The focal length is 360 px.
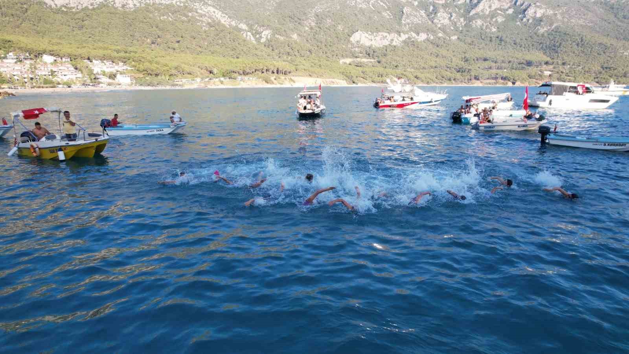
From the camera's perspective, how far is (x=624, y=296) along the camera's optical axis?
831 centimetres

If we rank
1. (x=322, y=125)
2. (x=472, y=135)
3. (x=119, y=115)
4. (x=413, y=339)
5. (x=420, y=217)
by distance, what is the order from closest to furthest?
1. (x=413, y=339)
2. (x=420, y=217)
3. (x=472, y=135)
4. (x=322, y=125)
5. (x=119, y=115)

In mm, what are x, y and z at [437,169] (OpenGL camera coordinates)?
(6909, 430, -19922)

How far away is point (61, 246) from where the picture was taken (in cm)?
1088

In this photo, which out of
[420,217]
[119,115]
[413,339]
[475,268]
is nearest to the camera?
[413,339]

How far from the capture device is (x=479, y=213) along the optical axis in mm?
13258

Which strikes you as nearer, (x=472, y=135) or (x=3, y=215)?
(x=3, y=215)

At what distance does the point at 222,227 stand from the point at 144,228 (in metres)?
2.61

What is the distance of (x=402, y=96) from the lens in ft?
191

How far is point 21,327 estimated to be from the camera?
7.19 meters

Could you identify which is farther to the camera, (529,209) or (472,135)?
(472,135)

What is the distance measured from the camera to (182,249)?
35.1ft

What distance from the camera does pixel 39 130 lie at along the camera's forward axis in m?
22.3

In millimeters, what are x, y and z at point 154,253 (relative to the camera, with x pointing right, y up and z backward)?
(-4683, -2241, -10414)

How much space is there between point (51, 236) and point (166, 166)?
9397 mm

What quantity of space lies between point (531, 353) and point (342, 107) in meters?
58.8

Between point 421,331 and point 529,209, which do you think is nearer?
point 421,331

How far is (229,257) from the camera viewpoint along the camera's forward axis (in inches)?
401

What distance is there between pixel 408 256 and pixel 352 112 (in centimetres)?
4715

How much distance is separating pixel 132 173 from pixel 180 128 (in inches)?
610

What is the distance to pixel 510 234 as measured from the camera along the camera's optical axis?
37.8 ft

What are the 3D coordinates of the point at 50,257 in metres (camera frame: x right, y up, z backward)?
(-7.58, -2.31, -10.20)

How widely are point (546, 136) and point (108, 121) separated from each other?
36242 mm
